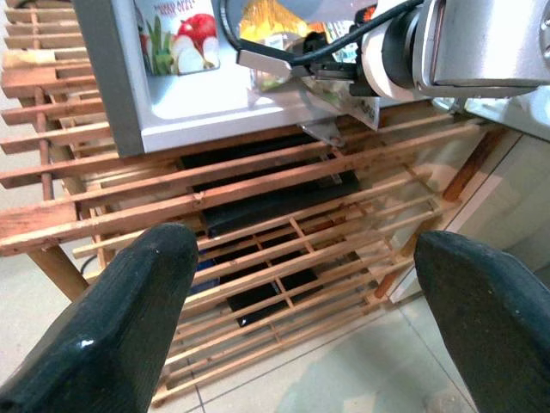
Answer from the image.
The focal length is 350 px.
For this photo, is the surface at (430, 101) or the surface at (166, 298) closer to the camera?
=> The surface at (166, 298)
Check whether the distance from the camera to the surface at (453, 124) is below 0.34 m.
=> No
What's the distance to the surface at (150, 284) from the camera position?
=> About 0.069 m
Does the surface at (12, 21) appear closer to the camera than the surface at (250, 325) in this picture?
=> Yes
